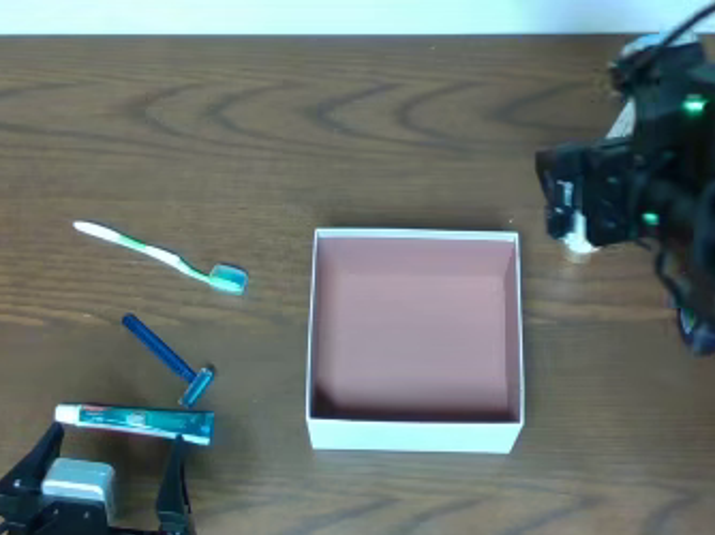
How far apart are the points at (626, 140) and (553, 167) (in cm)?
5.3
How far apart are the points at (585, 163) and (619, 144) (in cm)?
2.7
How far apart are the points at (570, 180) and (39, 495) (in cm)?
45.8
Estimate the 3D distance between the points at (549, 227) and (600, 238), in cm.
3.8
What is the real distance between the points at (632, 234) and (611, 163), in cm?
5.8
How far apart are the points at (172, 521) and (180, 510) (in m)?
0.013
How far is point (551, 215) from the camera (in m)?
0.693
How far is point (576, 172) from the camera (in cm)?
67.4
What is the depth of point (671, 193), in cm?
61.8
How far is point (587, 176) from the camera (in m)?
0.663
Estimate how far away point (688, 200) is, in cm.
60.2
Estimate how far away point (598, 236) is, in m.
0.680
